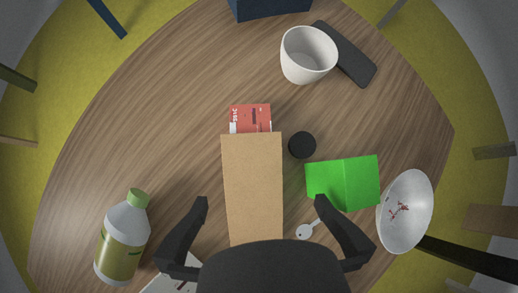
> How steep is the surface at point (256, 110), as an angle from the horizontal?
About 0 deg.
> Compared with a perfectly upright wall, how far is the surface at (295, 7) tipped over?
About 0 deg.
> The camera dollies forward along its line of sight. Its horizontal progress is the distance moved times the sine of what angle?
About 7 deg.
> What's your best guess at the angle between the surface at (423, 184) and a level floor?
About 64 deg.
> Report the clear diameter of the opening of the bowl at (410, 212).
About 12.4 cm.
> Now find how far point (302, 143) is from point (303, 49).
About 14.7 cm.
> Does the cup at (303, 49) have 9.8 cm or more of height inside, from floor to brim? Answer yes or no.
No.
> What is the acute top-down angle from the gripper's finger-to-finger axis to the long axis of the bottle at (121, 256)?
About 60 deg.
